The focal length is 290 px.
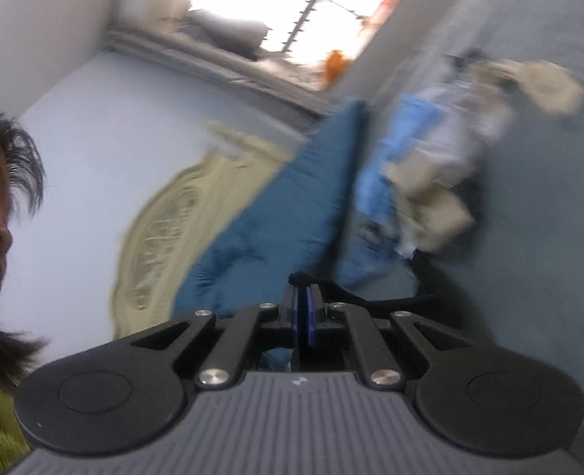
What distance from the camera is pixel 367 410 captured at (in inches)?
1.92

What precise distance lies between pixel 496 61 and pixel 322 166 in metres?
0.84

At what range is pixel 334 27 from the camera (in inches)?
86.57

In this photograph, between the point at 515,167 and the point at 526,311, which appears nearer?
the point at 526,311

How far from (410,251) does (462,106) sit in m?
0.35

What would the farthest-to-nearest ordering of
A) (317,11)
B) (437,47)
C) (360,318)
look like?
1. (317,11)
2. (437,47)
3. (360,318)

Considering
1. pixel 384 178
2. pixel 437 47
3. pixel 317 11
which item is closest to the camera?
pixel 384 178

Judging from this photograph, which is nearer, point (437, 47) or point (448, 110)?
point (448, 110)

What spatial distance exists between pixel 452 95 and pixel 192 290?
1.20m

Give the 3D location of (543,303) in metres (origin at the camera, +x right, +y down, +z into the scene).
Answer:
(0.346, 0.091, 0.282)

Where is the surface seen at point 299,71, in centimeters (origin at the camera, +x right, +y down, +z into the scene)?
(6.9, -163.0, 252.2)

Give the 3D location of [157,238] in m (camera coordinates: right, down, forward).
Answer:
(-0.712, 0.004, 1.420)

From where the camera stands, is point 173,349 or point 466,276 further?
point 466,276

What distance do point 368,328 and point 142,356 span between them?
0.06 metres

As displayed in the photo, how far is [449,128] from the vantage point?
50.2cm

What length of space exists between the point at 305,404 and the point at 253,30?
10.291ft

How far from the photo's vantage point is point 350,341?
3.08 inches

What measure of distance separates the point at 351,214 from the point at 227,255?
533 millimetres

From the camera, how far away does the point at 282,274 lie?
982 mm

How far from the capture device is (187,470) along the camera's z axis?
0.03m

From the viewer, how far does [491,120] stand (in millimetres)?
487

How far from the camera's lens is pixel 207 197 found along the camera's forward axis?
60.02 inches

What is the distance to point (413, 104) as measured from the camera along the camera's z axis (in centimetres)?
54.7
